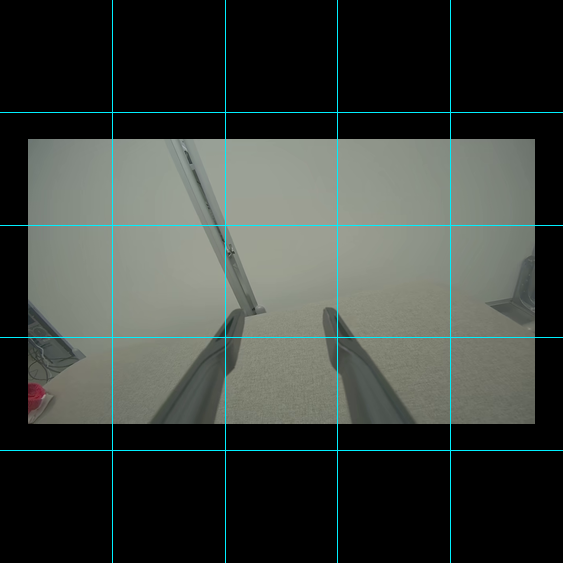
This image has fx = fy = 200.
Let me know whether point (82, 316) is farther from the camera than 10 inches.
Yes
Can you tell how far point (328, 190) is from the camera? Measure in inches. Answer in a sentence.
Seen from the camera, point (328, 190) lies at a depth of 22.3 inches.
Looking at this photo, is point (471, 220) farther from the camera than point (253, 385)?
Yes
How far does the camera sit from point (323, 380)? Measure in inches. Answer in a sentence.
The estimated depth of point (323, 380) from the camera is 10.2 inches.
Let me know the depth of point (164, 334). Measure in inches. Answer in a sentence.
In this image, the depth of point (164, 334) is roughly 34.6 inches.
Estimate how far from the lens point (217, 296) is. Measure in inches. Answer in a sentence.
Point (217, 296) is at a depth of 30.2 inches.
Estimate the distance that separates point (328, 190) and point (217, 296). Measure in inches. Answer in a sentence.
The vector from point (328, 190) to point (217, 296) has a length of 21.0 inches.
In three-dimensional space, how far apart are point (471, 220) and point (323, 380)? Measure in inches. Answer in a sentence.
The estimated distance from point (323, 380) to point (471, 220) is 26.8 inches.
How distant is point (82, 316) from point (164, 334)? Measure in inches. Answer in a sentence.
The segment joining point (164, 334) and point (82, 316) has a length of 15.5 inches.
